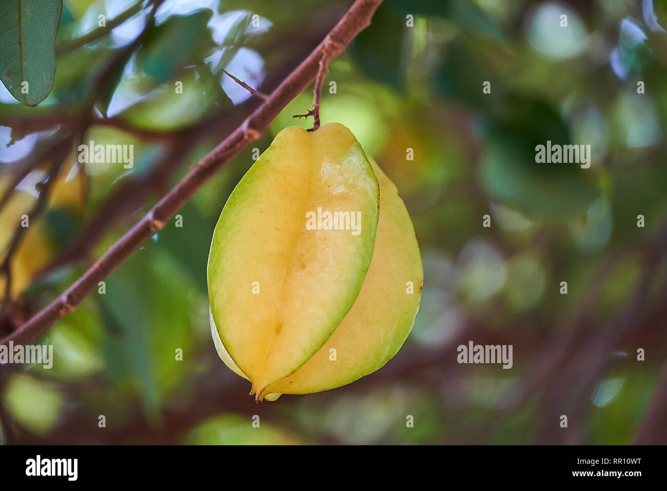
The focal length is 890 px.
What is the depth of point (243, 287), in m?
0.308
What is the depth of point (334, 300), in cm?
29.6
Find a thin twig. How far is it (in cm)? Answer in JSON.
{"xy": [319, 83], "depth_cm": 33.4}
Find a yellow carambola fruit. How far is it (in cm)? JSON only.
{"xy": [359, 319], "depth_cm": 31.8}
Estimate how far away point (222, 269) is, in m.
0.305
